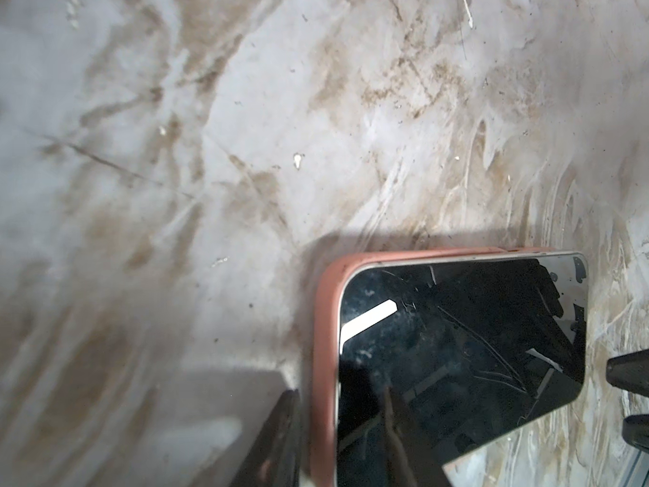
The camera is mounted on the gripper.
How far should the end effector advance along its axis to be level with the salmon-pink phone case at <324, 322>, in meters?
The salmon-pink phone case at <324, 322>: 0.010 m.
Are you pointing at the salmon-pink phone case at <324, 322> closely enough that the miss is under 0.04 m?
yes
